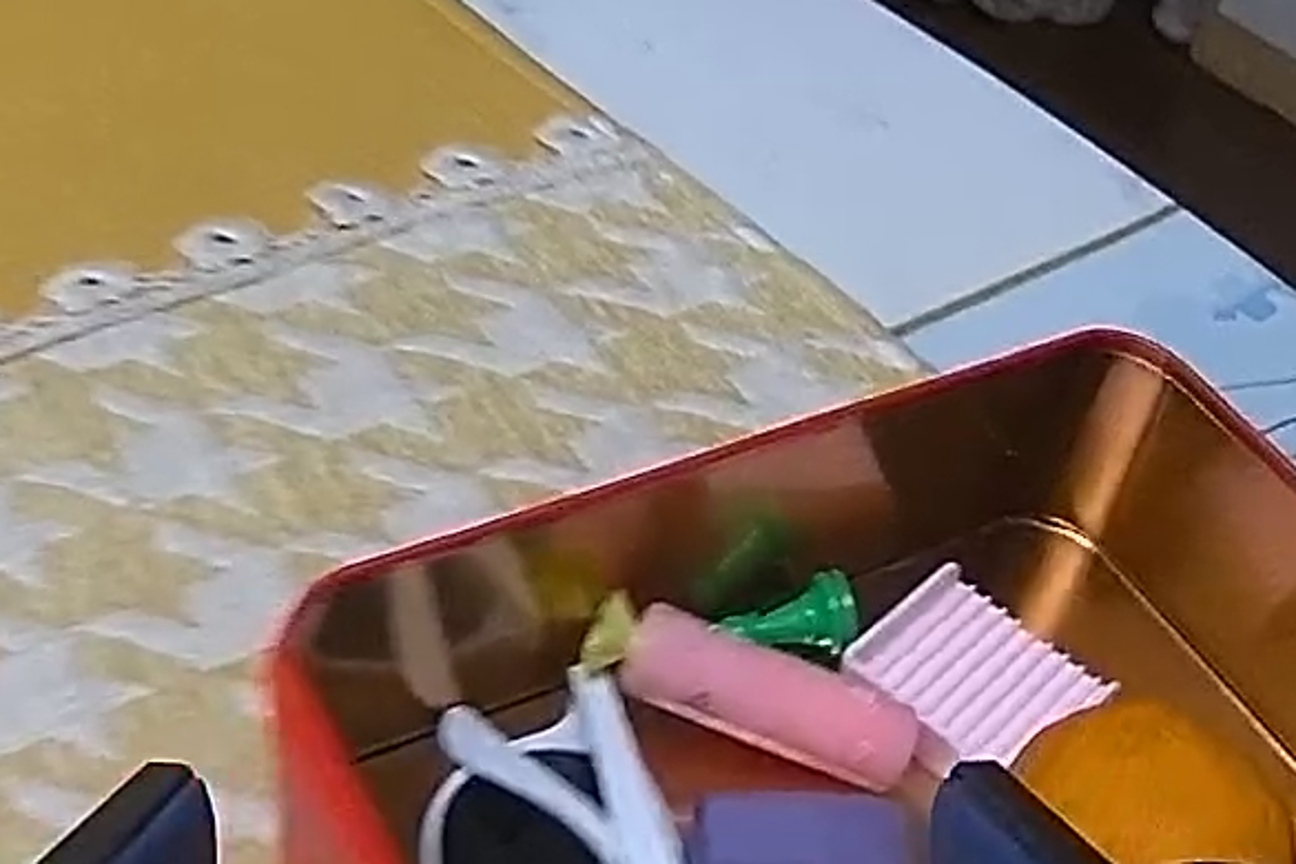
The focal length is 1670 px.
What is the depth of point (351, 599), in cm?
24.6
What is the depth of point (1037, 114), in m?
0.495
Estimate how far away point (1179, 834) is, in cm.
22.9
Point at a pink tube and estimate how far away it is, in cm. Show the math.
Position in the image: (743, 687)
Edge pixels: (633, 645), (911, 755)
Apparent size = √((911 − 633)² + (755 − 645)²) = 299 px
Real size ≈ 5.2 cm
Distance from the camera = focal length × real size / apparent size = 1670 × 5.2 / 299 = 29.0 cm
